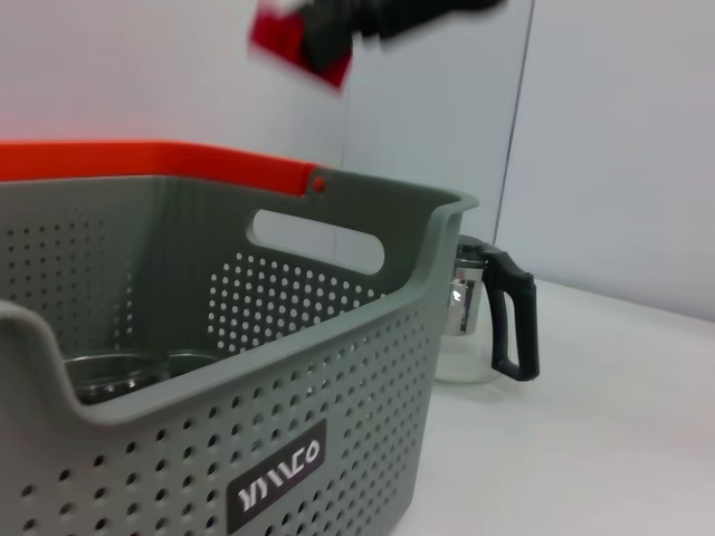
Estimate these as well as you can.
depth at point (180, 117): 19.9 inches
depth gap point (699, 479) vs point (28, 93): 2.7 inches
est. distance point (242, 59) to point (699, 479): 18.1 inches
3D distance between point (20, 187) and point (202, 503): 10.5 inches
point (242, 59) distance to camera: 21.4 inches
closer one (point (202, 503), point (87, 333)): Point (202, 503)
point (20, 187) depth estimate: 15.9 inches
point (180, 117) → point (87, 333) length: 6.7 inches
